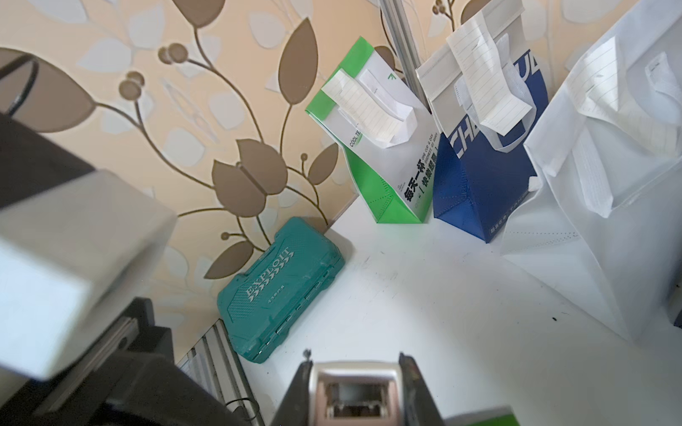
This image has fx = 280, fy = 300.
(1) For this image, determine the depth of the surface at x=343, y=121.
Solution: 45.3 centimetres
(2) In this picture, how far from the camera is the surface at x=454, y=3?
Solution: 54.7 centimetres
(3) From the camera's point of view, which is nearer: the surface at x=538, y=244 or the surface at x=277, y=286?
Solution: the surface at x=538, y=244
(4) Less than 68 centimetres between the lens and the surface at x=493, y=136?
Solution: yep
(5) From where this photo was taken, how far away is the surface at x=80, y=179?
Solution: 6.9 centimetres
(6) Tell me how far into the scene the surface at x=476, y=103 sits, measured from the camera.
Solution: 34.4 centimetres
